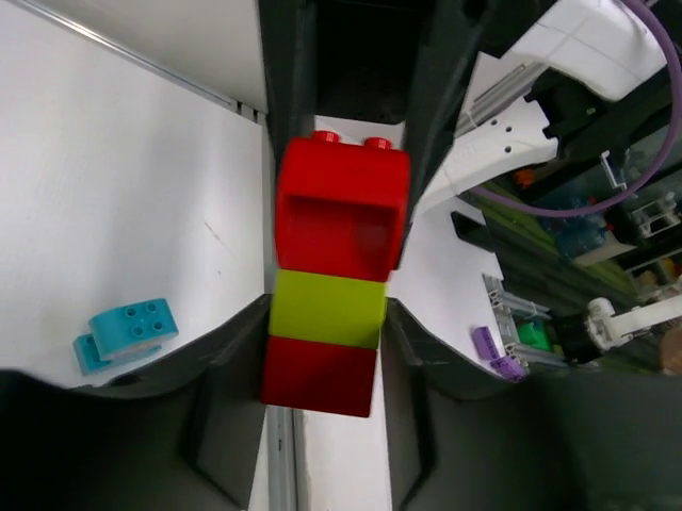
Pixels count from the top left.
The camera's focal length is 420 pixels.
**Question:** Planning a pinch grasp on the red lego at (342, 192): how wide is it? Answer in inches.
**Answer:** 1.3 in

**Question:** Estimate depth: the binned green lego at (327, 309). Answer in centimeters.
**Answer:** 11.8 cm

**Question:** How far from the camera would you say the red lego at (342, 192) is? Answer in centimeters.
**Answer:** 10.5 cm

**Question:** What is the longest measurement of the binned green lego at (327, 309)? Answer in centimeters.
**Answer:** 3.2 cm

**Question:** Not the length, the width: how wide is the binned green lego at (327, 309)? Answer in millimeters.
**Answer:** 19 mm

